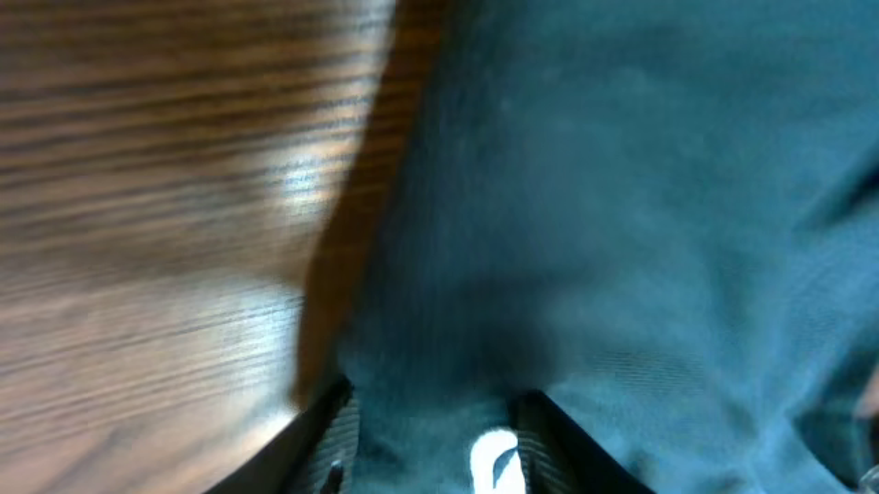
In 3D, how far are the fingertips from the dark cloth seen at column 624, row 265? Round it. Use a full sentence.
The gap between the jaw tips and the dark cloth seen at column 624, row 265 is about 0.06 metres.
